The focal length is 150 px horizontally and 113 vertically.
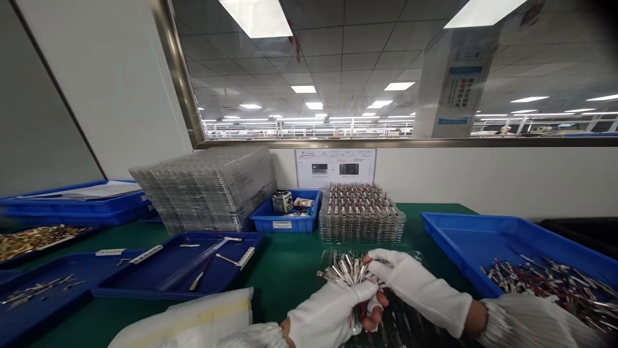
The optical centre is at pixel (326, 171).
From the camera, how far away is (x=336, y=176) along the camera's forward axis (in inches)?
24.19

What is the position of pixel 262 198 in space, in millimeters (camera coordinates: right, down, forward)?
(-214, 121, 512)

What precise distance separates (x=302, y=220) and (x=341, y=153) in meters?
0.339

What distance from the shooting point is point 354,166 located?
599 mm

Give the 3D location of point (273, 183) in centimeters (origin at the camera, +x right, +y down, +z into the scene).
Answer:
(-20.6, 6.2, 59.2)

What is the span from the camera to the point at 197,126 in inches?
23.44

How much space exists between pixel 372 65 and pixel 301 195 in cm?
344.5

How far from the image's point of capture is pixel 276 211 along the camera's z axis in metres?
0.555

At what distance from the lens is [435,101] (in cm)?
223.1

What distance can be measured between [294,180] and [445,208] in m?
0.603

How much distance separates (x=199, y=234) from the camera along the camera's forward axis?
394 millimetres

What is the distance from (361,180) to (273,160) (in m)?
0.360

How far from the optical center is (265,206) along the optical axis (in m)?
0.522

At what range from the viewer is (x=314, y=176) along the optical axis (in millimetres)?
622

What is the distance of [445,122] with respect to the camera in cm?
240.7

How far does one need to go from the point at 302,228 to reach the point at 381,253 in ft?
0.805

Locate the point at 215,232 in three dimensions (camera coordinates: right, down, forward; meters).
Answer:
(-0.281, 0.207, 0.386)
